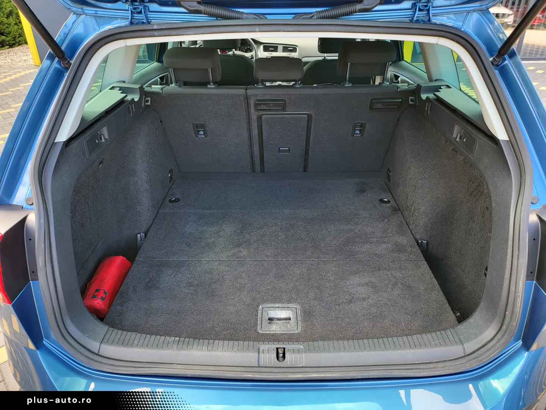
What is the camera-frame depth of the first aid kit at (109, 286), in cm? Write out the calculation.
Opposite edges: (119, 255), (90, 312)
Actual size across the view ~ 20.4 cm
Size in pixels = sqrt((119 - 90)**2 + (312 - 255)**2) = 64 px
Focal length ~ 380 px
Depth = focal length * actual size / size in pixels = 380 * 20.4 / 64 = 121.1 cm
